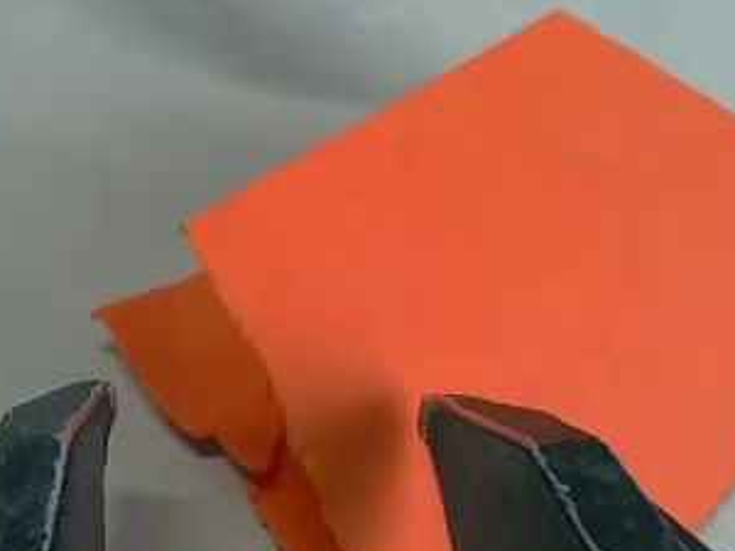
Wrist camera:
Which sits in front relative to the camera, pixel (282, 33) or pixel (417, 179)?
pixel (417, 179)
When you look at this photo, can you tell me which of the two, pixel (427, 405) or pixel (111, 226), is positioned farther away from the camera that took it?
pixel (111, 226)
What's the extra depth of pixel (662, 153) beyond pixel (334, 209)?
0.039 metres
Give me the depth of pixel (493, 108).
0.163 metres
Measure the straight-line distance from pixel (282, 33) to pixel (417, 179).
0.046 metres
